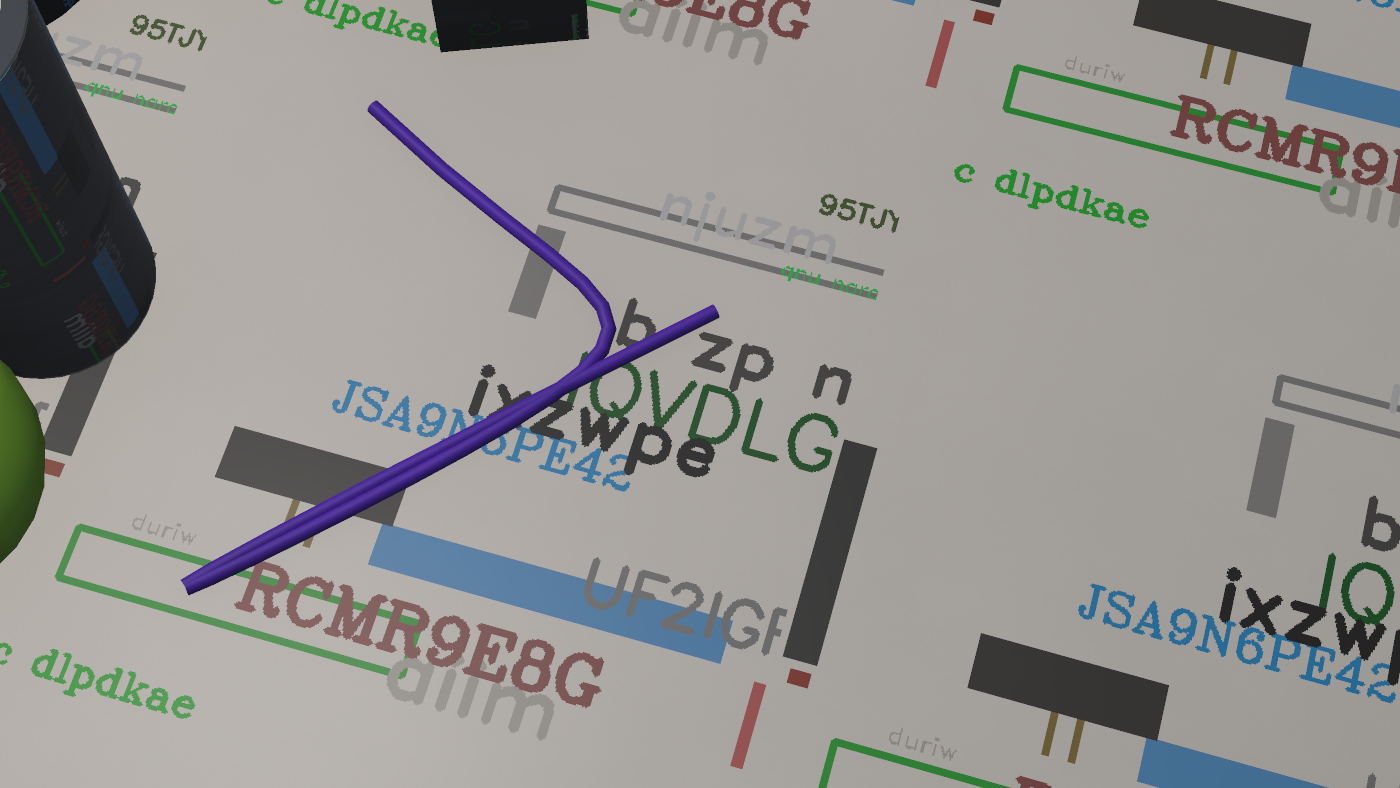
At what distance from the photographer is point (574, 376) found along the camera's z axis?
0.572m

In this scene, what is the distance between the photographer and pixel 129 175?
1.955ft

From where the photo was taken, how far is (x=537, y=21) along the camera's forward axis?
60.1cm

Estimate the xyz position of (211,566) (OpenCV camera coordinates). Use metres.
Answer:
(-0.118, 0.042, 0.552)

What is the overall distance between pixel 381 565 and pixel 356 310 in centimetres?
6.9

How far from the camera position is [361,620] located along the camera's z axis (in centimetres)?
55.1

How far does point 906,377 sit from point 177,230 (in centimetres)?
19.1

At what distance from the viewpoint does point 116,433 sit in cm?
56.8

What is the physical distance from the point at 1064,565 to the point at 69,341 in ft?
0.814

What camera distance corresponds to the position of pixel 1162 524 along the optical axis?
56.2 cm

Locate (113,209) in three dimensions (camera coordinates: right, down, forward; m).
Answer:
(-0.138, -0.043, 0.536)

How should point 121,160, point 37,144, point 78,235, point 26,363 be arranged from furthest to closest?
point 121,160, point 26,363, point 78,235, point 37,144

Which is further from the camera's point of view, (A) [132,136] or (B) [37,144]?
(A) [132,136]

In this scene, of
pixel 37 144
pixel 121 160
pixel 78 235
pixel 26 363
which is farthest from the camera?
pixel 121 160

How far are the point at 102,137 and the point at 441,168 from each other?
0.090m

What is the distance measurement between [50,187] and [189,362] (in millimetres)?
87

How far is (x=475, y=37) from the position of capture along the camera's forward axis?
0.605 m

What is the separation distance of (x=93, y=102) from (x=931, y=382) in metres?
0.232

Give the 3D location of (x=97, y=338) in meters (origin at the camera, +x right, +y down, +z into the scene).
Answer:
(-0.148, -0.014, 0.561)

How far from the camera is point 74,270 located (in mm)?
530

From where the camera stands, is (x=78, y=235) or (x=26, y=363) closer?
(x=78, y=235)

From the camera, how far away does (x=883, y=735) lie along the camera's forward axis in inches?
21.32

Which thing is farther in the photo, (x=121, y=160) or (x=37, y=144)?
(x=121, y=160)
